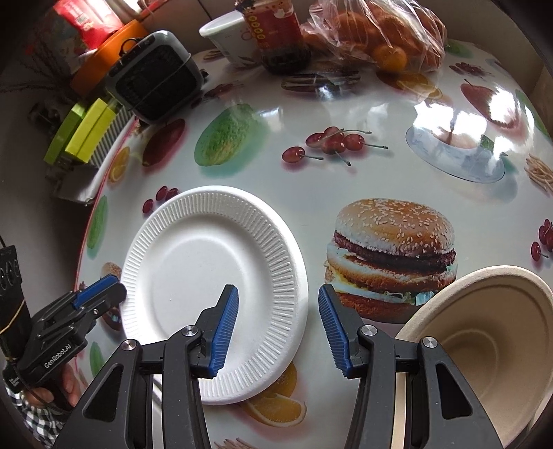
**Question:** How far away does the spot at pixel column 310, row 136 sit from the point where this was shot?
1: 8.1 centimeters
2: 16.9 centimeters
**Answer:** 2

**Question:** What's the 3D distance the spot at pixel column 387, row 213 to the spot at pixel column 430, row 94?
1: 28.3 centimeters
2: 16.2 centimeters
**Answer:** 2

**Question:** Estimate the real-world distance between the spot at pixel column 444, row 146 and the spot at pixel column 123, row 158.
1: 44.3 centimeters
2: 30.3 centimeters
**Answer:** 1

